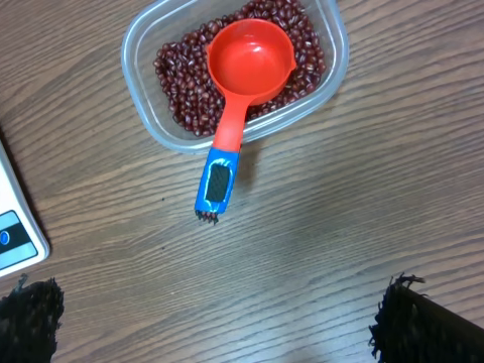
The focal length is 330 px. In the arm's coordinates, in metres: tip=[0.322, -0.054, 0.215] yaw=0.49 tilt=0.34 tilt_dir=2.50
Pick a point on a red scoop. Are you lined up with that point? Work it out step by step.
Red scoop: pixel (248, 62)
Going straight down, the gripper lands at: (260, 189)
Error right in the picture: about -0.009 m
Error up in the picture: about 0.110 m
Picture right, in the arm's axes = (cos(yaw), sin(yaw)) = (cos(0.49), sin(0.49)) = (0.882, 0.471)
Picture up, in the arm's axes = (-sin(yaw), cos(yaw)) = (-0.471, 0.882)
Move = error right * picture right + error up * picture up = -0.009 * (0.882, 0.471) + 0.110 * (-0.471, 0.882) = (-0.060, 0.093) m
Target = tip + move = (0.322, -0.054) + (-0.060, 0.093) = (0.262, 0.039) m
Distance to move = sqrt((-0.060)^2 + 0.093^2) = 0.111 m
Lined up (within 0.02 m)? 0.111 >= 0.02, so no
